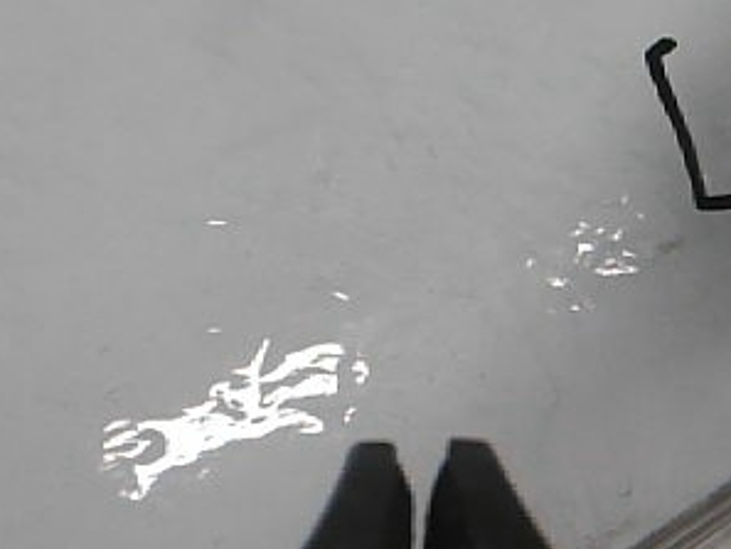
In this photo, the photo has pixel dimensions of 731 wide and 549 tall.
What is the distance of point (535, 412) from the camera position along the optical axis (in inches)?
11.30

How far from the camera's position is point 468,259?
28.2 cm

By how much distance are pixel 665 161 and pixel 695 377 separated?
0.181ft

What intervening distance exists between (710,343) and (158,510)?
14.5 centimetres

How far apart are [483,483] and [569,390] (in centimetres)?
19.1

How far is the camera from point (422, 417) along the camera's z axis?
0.275m

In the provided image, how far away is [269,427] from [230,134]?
0.204 feet

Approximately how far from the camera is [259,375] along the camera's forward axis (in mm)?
260

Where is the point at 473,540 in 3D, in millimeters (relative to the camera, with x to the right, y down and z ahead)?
(8, 20, 93)

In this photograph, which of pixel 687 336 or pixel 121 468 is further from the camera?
pixel 687 336

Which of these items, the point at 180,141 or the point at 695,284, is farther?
the point at 695,284

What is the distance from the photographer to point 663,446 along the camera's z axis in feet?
0.985

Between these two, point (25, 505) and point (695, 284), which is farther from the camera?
point (695, 284)

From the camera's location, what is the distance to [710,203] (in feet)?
1.020

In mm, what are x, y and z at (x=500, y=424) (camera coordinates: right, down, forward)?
(31, 35, 283)

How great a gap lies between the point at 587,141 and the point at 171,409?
0.394 feet

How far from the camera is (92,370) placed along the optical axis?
0.242 meters

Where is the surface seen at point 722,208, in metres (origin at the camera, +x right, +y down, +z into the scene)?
(0.093, -0.017, 0.313)

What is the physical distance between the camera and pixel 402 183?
27.6 cm

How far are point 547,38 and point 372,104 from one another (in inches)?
1.99

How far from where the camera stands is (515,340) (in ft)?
0.939
